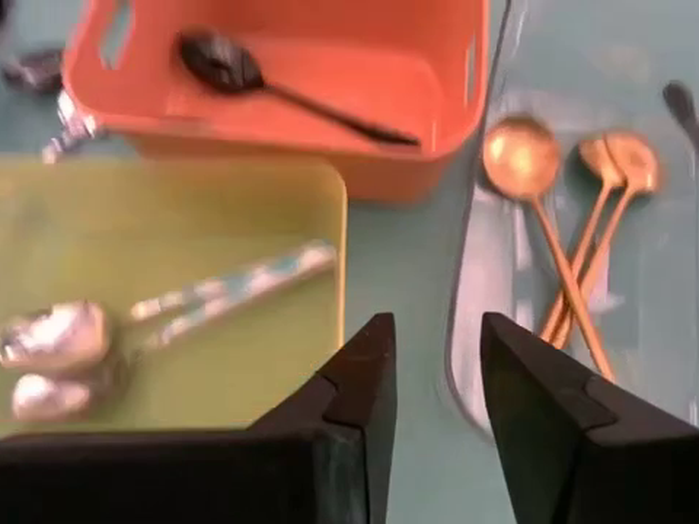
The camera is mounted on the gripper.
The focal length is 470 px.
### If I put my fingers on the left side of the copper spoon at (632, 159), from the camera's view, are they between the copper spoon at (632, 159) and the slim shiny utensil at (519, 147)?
Yes.

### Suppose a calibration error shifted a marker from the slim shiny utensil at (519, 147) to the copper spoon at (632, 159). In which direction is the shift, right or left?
Right.

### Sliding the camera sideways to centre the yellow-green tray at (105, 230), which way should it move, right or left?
Left.

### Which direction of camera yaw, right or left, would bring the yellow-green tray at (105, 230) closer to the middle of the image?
Left.

